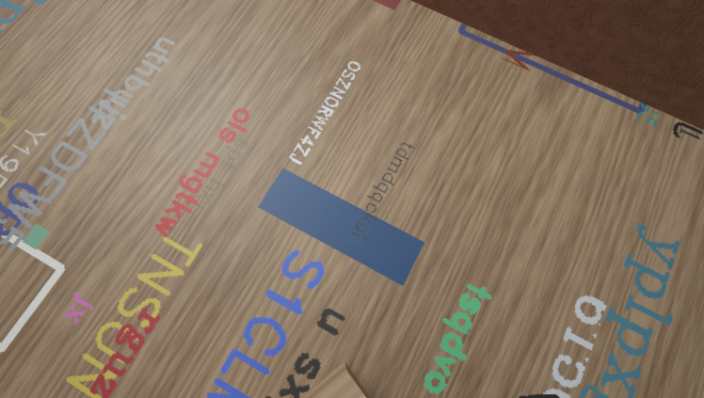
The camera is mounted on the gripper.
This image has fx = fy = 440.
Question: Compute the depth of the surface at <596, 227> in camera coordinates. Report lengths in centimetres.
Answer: Around 15.2 centimetres.

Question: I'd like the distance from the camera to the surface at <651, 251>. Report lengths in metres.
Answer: Around 0.150 metres.

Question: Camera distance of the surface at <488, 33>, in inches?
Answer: The surface at <488, 33> sits about 20.5 inches away.

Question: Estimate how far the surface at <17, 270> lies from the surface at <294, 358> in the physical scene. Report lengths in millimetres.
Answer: Around 94 millimetres, point to point.

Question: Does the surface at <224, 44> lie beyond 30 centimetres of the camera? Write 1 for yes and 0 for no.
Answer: 0

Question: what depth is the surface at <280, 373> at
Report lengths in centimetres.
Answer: It's roughly 13.5 centimetres from the lens.

